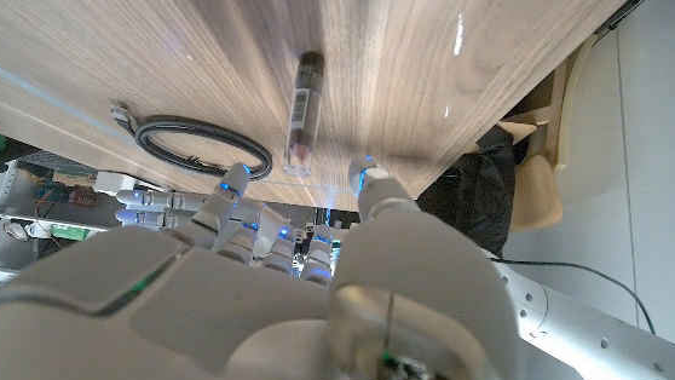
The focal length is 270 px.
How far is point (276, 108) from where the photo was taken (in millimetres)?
258

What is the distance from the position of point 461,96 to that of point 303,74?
12.1 cm

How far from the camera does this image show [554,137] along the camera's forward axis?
982 millimetres

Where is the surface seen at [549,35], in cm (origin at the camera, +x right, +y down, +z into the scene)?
(11.4, -7.7, 15.5)

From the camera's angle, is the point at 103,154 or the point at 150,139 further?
the point at 103,154

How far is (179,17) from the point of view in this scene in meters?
0.168

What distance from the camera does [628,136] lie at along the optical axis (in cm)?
89.9

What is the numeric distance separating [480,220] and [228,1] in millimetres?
1055

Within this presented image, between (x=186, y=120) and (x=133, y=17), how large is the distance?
0.138 meters

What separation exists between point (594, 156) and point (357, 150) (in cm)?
109.6

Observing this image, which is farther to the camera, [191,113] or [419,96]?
[191,113]

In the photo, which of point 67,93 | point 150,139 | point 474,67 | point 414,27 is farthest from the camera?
point 150,139

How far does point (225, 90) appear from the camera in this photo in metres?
0.237

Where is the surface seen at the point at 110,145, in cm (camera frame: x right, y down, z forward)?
(-36.6, -6.5, 41.9)

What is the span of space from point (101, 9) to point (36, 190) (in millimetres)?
2189

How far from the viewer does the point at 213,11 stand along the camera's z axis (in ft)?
0.529

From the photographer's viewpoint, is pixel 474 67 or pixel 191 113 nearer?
pixel 474 67

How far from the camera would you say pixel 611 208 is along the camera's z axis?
914 millimetres

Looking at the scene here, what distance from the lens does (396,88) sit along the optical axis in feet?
0.695

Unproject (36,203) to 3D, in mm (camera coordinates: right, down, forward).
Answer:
(-1820, 79, 1534)

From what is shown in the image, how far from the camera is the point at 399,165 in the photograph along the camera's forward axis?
0.363 metres

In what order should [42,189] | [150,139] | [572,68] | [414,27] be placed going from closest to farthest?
[414,27] → [150,139] → [572,68] → [42,189]

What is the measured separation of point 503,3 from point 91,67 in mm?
305
